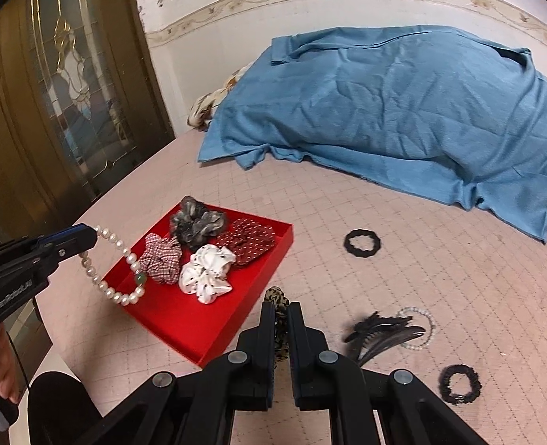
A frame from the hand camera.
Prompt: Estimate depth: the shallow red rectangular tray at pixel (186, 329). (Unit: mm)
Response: ~275 millimetres

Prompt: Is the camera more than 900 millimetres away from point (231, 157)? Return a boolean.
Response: false

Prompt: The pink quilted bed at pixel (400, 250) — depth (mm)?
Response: ~334 millimetres

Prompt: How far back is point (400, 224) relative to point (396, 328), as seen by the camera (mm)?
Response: ~160 millimetres

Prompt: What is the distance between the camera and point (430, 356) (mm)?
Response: ~207 millimetres

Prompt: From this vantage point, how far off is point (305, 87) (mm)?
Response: ~561 millimetres

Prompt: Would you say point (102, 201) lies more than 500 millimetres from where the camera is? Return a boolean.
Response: true

